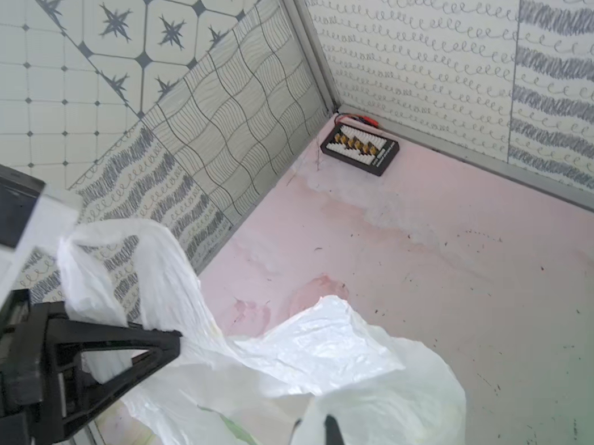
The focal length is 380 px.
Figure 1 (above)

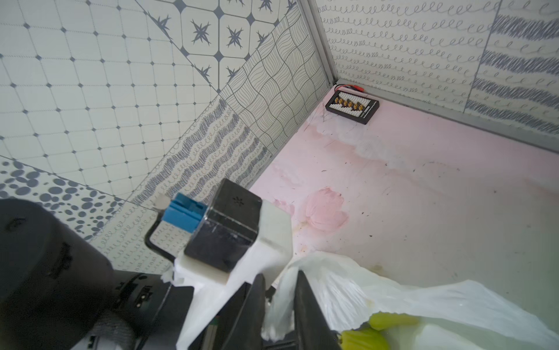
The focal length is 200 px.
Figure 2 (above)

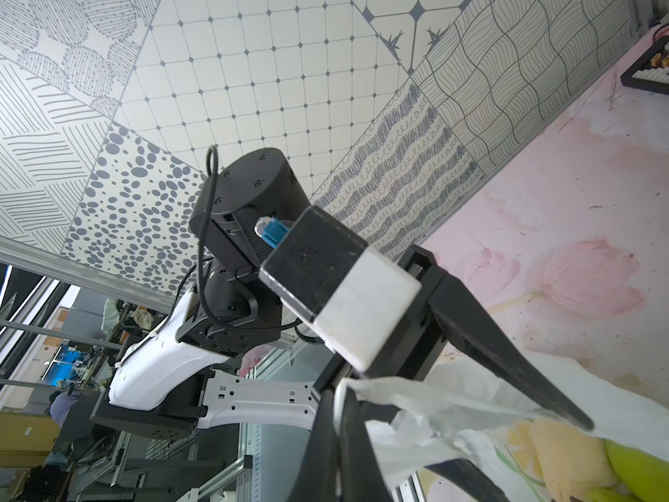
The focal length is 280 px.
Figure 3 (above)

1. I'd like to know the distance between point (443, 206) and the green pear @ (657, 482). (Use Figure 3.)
50.8 cm
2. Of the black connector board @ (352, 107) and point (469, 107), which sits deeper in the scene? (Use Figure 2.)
the black connector board @ (352, 107)
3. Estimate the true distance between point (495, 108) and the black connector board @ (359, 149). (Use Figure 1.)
23.8 cm
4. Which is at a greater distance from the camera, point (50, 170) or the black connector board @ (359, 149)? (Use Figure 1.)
the black connector board @ (359, 149)
